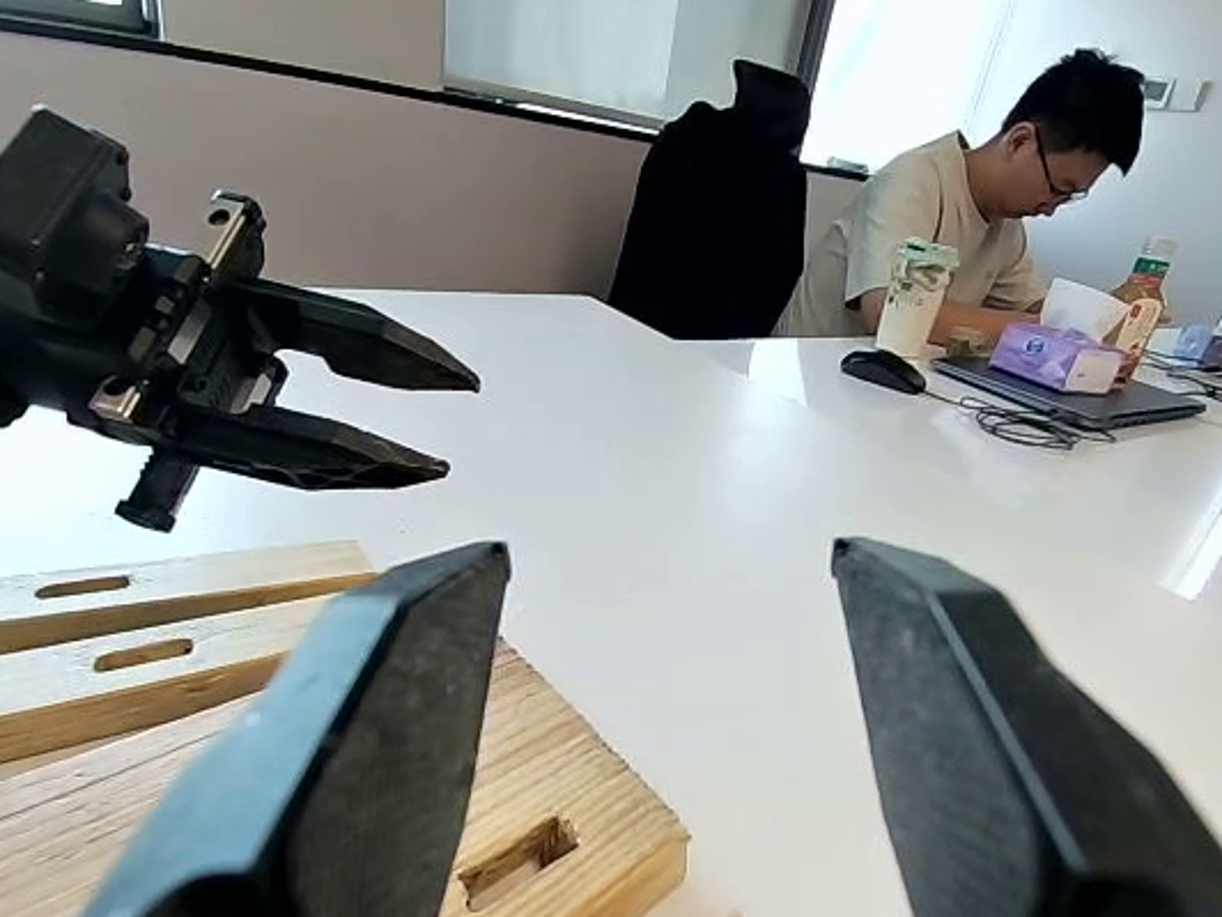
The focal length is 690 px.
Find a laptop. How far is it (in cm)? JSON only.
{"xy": [1151, 410], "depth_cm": 76.0}
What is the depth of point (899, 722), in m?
0.079
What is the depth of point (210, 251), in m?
0.234
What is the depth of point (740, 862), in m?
0.227
